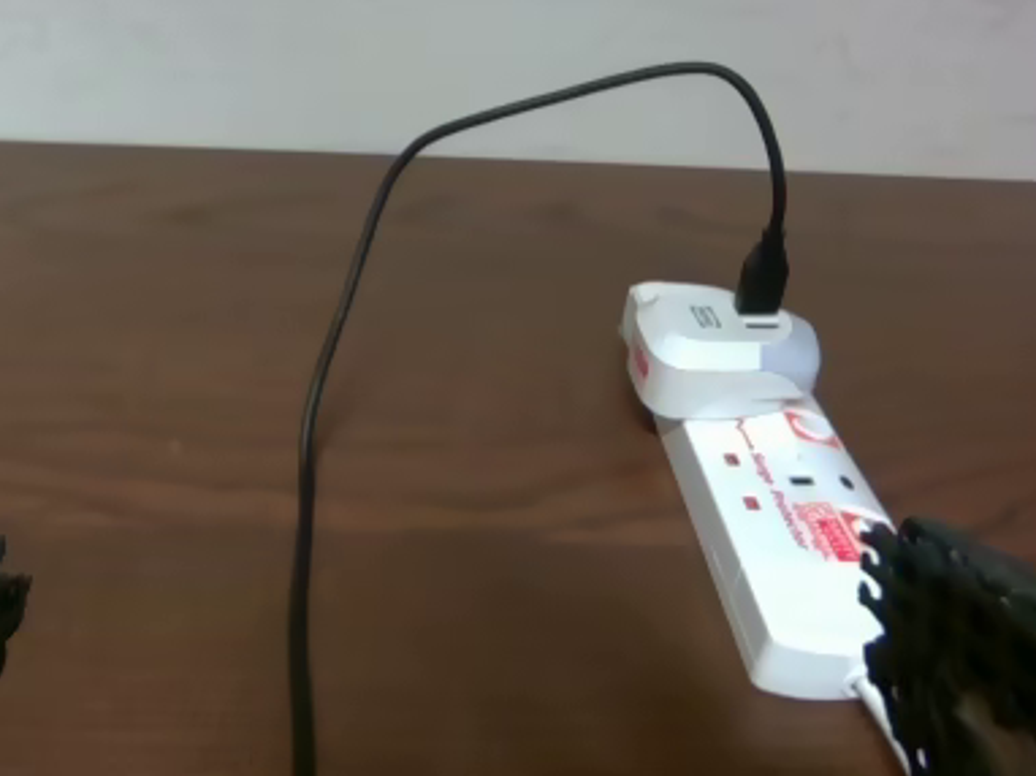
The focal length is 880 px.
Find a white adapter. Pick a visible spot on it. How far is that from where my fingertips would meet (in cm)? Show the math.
Where the fingertips would meet: pixel (415, 614), depth ~ 9.5 cm
White adapter: pixel (785, 503), depth ~ 30.8 cm
Ahead = object depth - fingertip depth = 30.8 - 9.5 = 21.3 cm
Right of the fingertips ~ 12.9 cm
Down from the fingertips ~ 4.0 cm
Total distance = sqrt(ahead**2 + right**2 + down**2) = sqrt(21.3**2 + 12.9**2 + 4.0**2) = 25.2 cm
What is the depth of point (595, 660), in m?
0.276
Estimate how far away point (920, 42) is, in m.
0.585
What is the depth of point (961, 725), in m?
0.077
